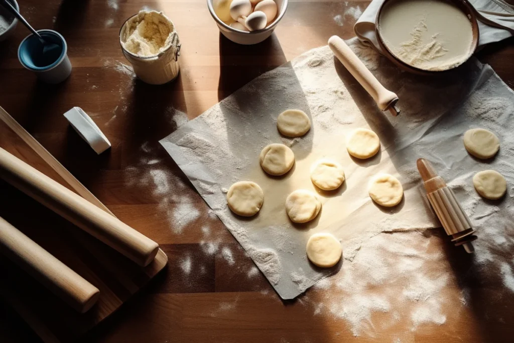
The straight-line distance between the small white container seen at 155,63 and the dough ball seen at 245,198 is 0.26 metres.
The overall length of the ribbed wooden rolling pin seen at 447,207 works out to 0.17 metres.
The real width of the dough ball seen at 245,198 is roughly 0.06 metres.
